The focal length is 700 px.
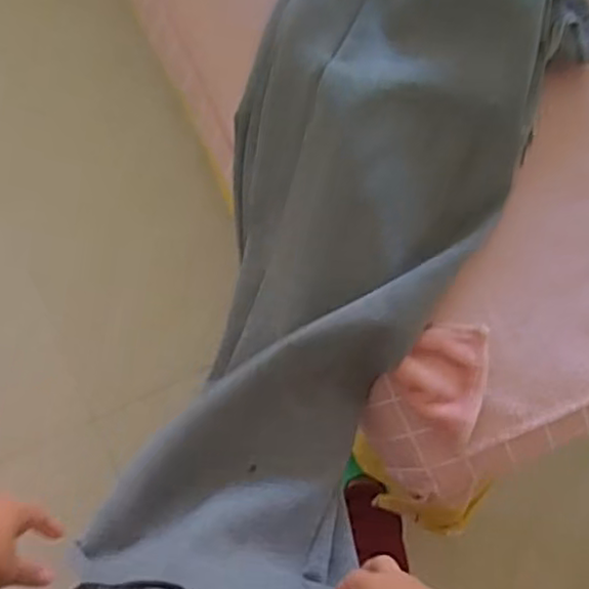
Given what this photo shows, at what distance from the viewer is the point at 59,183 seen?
1.228 m

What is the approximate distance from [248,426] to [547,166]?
426mm

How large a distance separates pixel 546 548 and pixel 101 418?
78.3cm

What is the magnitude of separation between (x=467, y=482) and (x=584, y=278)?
256mm

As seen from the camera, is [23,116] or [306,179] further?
[23,116]

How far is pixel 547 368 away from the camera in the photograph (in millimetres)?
715

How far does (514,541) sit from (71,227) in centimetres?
93.4

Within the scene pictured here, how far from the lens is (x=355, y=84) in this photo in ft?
2.176

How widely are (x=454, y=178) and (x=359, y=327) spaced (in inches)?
6.84

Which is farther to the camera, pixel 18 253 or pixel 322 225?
pixel 18 253

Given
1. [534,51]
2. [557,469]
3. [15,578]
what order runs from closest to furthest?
[15,578], [534,51], [557,469]

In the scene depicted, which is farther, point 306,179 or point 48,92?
point 48,92

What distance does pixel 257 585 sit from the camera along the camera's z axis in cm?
66.2

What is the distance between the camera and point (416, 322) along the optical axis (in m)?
0.683

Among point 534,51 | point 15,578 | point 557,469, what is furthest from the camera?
point 557,469

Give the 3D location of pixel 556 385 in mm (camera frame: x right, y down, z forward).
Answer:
(276, 96, 712)

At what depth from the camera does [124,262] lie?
1.215 m

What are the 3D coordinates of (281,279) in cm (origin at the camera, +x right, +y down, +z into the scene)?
(-1.3, -1.6, 73.7)

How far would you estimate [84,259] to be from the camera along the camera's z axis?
4.029 feet

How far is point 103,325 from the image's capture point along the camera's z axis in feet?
3.951

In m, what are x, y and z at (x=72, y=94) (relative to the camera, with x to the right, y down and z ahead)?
(-0.378, -0.340, 1.230)

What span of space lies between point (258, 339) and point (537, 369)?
0.299 m

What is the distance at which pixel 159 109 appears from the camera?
1.204 m
